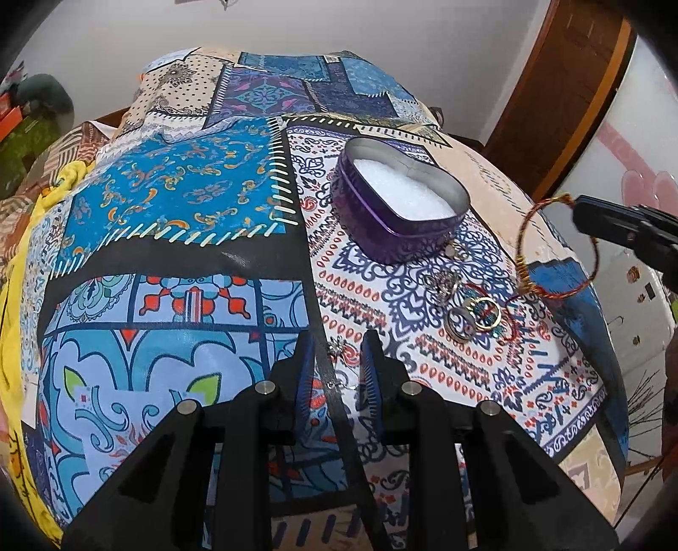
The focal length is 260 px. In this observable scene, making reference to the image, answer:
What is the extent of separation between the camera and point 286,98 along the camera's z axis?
412 millimetres

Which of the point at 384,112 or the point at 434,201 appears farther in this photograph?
the point at 384,112

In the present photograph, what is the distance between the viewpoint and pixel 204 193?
0.171m

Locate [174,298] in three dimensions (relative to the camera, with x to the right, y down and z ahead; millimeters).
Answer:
(-79, 12, 107)

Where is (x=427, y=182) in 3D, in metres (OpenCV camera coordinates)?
(0.070, -0.072, 0.191)

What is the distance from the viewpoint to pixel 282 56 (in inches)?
23.21

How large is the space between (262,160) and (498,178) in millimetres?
316

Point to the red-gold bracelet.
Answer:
(551, 250)

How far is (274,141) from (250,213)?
0.317 ft

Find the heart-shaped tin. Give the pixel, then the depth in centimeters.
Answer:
[398,199], 16.4 centimeters

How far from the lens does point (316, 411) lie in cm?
10.7

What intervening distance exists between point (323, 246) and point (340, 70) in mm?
680

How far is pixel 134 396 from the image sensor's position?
78 millimetres

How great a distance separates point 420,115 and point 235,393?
2.149 feet

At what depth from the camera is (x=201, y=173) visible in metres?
0.185

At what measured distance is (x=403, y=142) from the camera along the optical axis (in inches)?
10.98

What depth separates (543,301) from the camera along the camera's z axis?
0.506 feet

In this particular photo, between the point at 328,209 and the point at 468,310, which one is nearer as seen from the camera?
the point at 468,310

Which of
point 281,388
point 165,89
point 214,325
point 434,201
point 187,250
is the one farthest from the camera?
point 165,89
